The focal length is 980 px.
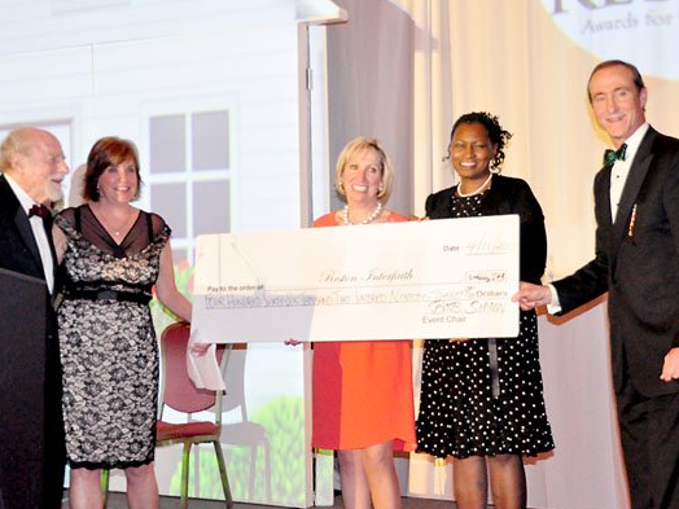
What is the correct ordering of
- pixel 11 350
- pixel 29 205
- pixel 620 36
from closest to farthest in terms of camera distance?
1. pixel 11 350
2. pixel 29 205
3. pixel 620 36

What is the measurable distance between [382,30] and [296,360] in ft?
6.68

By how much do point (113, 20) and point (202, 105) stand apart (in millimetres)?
855

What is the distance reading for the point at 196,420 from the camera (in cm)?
593

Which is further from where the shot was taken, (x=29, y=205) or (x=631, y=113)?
(x=29, y=205)

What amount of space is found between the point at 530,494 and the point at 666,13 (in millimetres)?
2730

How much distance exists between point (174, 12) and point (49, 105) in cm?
101

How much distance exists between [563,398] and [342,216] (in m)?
2.05

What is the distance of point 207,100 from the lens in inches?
232

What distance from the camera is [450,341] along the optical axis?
401 centimetres

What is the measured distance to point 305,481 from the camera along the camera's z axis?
5.59 metres

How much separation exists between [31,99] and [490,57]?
2.91 metres

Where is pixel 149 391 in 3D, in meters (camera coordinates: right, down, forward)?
(-0.79, 0.57, 4.05)

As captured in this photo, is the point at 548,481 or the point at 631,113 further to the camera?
the point at 548,481

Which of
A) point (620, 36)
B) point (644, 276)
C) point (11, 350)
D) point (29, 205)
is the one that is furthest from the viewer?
point (620, 36)

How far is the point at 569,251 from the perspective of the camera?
546cm

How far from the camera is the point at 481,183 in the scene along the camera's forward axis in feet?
13.3

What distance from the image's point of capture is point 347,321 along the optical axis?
376cm

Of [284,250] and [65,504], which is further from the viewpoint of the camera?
[65,504]

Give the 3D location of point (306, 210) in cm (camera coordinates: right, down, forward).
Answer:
(-19, -25, 564)

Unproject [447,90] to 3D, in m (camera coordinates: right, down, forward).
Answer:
(0.64, -0.97, 5.76)

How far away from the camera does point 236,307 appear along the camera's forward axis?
3.93 metres

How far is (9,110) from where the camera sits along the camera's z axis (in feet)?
20.7
